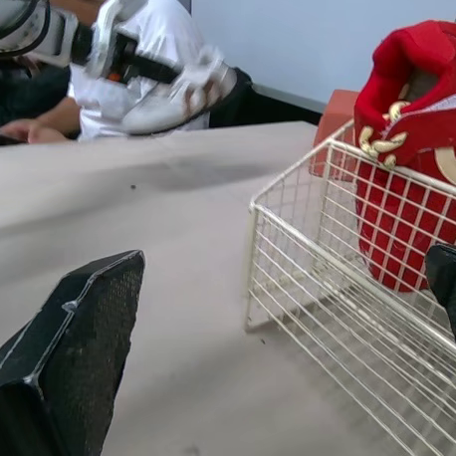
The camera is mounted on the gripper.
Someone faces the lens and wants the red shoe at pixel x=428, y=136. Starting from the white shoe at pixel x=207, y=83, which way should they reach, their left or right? Left.
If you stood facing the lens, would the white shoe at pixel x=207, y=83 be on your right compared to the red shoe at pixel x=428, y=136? Yes.
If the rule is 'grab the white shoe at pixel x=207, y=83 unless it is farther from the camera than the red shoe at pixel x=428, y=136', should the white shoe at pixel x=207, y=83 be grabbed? No.
